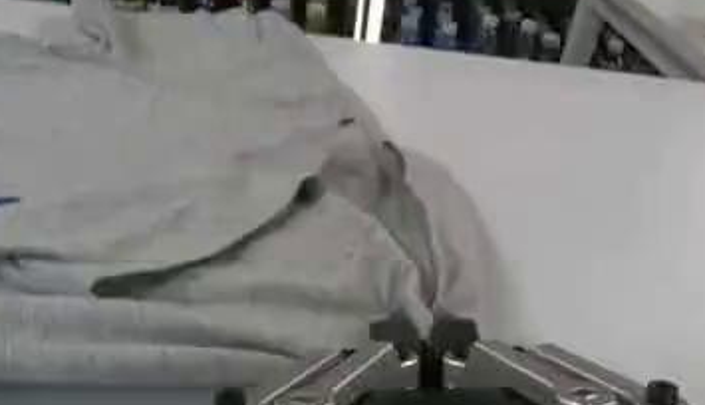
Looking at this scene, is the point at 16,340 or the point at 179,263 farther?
the point at 179,263

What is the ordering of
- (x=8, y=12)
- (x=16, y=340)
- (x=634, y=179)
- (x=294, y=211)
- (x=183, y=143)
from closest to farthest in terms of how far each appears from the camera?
(x=16, y=340), (x=294, y=211), (x=183, y=143), (x=634, y=179), (x=8, y=12)

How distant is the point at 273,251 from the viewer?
11.23 inches

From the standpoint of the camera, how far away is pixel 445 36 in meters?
1.302

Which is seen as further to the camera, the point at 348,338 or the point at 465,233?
the point at 465,233

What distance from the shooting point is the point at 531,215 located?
1.178 feet

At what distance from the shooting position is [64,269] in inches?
10.29

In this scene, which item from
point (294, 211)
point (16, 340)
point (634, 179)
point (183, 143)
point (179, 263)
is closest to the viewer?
point (16, 340)

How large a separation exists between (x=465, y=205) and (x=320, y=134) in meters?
0.089

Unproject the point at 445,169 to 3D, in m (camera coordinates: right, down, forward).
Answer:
(0.052, -0.018, 0.362)

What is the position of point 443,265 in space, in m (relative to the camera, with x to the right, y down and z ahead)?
(0.040, 0.027, 0.287)

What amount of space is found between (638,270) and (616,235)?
0.030 m

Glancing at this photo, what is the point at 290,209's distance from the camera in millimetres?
311

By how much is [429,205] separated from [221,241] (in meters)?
0.102

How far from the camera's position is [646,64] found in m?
1.344

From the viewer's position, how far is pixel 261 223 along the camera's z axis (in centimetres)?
29.5

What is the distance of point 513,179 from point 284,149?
5.44 inches

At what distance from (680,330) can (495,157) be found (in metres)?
0.159

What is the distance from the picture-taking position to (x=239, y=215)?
0.298 m

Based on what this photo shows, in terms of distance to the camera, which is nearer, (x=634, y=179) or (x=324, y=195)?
(x=324, y=195)

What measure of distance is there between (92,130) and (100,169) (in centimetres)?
3.9

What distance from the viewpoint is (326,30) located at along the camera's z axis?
4.308 ft

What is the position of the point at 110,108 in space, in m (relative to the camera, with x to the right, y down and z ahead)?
(-0.134, -0.052, 0.376)
